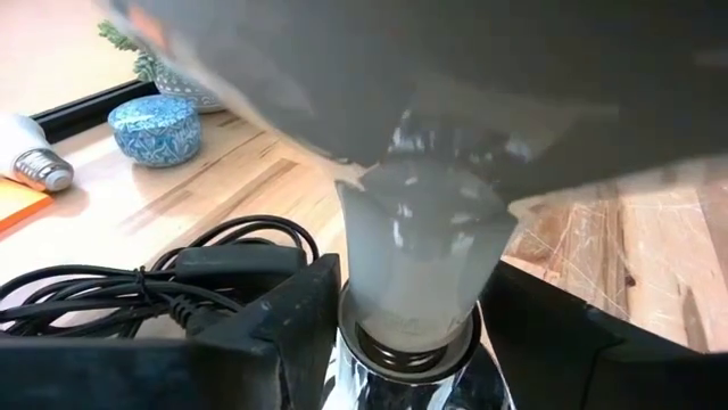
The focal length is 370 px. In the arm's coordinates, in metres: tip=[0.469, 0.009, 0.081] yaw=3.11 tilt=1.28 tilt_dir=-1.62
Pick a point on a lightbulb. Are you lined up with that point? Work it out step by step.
Lightbulb: pixel (415, 262)
Going straight down, the gripper lands at: (380, 404)
Gap right in the picture ~ -0.002 m
Gap up in the picture ~ -0.028 m (as if seen from straight overhead; perspective puts the point's pixel above the landing spot)
Picture right, in the arm's axes = (cos(yaw), sin(yaw)) = (cos(3.11), sin(3.11)) = (-1.000, 0.032)
Picture up, in the arm's axes = (-sin(yaw), cos(yaw)) = (-0.032, -1.000)
Move = gap right * picture right + gap up * picture up = -0.002 * (-1.000, 0.032) + (-0.028) * (-0.032, -1.000) = (0.003, 0.028) m
Goal = tip + move = (0.469, 0.009) + (0.003, 0.028) = (0.472, 0.037) m
Length of the move = sqrt(0.003**2 + 0.028**2) = 0.028 m
Lined up (within 0.02 m)? 0.028 >= 0.02, so no
